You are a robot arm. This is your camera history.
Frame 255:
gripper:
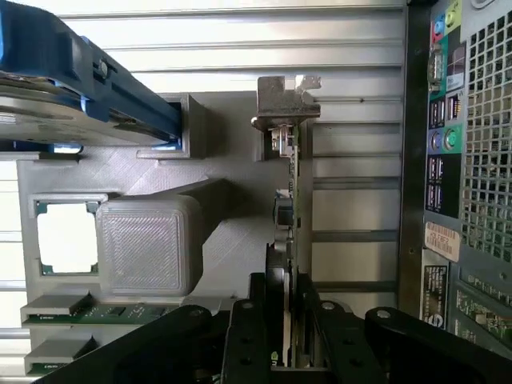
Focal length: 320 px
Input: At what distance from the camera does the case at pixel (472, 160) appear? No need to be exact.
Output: Approx. 0.16 meters.
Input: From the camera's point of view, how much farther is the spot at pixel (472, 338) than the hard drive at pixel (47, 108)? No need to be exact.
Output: Approx. 0.09 meters.
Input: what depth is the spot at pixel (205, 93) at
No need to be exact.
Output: Approx. 0.22 meters.
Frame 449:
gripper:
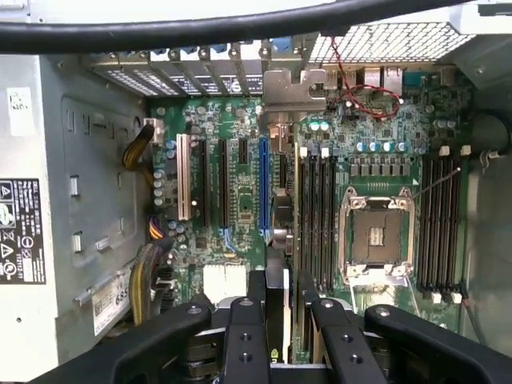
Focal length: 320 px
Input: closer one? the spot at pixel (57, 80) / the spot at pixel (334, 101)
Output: The spot at pixel (57, 80).
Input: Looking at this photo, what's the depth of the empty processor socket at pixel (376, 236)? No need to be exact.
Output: Approx. 0.32 meters.
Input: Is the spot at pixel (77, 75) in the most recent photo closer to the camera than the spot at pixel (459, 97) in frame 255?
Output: No.
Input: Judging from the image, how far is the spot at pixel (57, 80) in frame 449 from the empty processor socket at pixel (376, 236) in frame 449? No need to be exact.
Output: Approx. 0.30 meters.
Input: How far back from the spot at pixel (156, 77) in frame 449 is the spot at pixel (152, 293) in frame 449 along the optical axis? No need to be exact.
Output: Approx. 0.08 meters.
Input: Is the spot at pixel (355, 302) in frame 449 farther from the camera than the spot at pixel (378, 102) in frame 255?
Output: Yes.
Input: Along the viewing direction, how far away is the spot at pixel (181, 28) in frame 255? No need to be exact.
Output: Approx. 0.22 meters.
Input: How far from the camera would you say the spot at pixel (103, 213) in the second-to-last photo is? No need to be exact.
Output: Approx. 0.09 meters.
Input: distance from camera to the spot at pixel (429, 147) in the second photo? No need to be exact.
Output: Approx. 0.31 meters.
